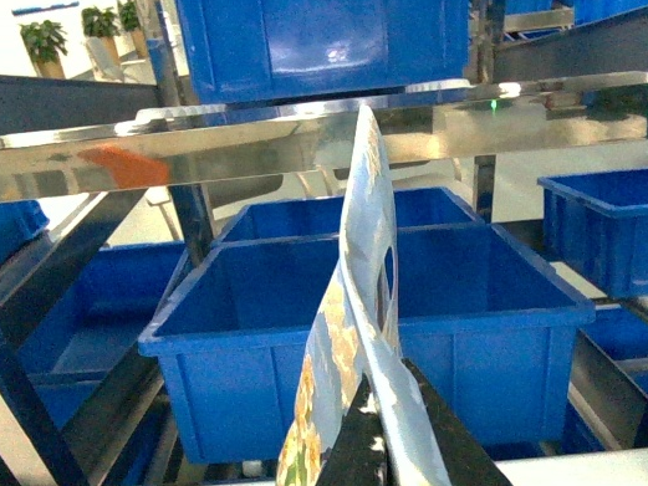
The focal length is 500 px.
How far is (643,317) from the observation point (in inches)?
33.11

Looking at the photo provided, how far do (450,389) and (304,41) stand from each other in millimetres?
417

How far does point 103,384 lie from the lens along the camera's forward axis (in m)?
0.694

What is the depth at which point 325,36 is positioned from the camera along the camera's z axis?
1.866ft

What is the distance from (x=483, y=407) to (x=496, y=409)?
1.6cm

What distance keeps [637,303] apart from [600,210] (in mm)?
185

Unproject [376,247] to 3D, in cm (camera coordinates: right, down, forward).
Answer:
(1.3, 0.1, 12.0)

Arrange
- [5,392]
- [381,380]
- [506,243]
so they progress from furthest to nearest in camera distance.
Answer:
[506,243] > [5,392] > [381,380]

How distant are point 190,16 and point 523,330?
49.3 centimetres

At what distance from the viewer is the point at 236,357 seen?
0.527 m

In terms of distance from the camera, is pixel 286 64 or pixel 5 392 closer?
pixel 5 392

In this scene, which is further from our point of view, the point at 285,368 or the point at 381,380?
the point at 285,368

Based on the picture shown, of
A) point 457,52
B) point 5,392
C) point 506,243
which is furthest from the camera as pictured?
point 506,243

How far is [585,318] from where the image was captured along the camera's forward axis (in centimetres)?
47.7

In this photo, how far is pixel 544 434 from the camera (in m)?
0.541

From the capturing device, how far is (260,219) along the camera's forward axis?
111.9 cm

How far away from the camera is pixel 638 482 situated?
1.407 ft

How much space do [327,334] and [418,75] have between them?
511 millimetres

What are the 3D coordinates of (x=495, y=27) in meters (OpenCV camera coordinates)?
(0.321, -0.403, 0.942)

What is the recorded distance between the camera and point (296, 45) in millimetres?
574

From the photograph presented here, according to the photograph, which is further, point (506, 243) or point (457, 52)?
point (506, 243)

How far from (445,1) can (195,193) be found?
67.4 centimetres

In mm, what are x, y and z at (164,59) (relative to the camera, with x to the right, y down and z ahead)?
(-304, -354, 991)
